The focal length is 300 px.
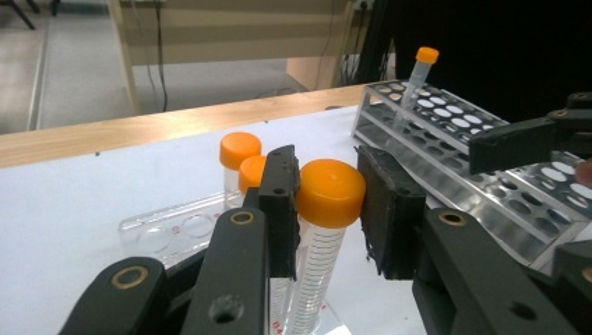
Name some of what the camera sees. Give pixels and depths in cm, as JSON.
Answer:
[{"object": "tube", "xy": [319, 244], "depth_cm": 9.5}]

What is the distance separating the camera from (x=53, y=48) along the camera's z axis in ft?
7.399

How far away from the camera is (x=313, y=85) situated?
6.624ft

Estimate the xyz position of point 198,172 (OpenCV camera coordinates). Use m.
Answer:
(-0.100, 0.005, 0.314)

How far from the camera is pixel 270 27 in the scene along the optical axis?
4.961ft

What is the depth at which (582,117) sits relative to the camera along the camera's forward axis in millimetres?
147

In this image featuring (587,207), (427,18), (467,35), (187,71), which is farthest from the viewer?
(187,71)

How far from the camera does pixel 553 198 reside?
0.235 metres

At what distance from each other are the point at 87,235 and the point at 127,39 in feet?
4.308

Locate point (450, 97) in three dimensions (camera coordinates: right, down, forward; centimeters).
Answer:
(19.3, -8.8, 37.7)

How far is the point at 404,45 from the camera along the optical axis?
1418 mm

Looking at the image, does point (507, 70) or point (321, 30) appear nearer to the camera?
point (507, 70)

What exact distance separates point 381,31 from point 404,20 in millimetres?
108

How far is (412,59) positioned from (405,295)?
1375 mm

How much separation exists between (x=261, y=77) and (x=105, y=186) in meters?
2.151

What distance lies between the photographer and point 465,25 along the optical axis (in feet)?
3.650

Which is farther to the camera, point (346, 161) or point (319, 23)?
point (319, 23)

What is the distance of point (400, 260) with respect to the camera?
2.63 inches
